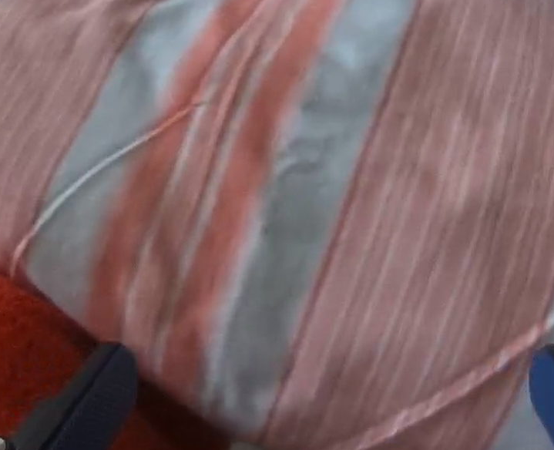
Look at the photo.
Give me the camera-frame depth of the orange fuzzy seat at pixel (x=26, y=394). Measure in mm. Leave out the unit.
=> 149
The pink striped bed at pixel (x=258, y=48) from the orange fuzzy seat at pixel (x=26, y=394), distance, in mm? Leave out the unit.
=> 158
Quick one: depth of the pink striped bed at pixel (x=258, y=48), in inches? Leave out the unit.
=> 7.0
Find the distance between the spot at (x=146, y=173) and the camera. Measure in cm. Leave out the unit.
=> 17.1
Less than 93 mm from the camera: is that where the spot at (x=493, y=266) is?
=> no
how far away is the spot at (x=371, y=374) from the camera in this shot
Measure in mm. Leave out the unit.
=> 160
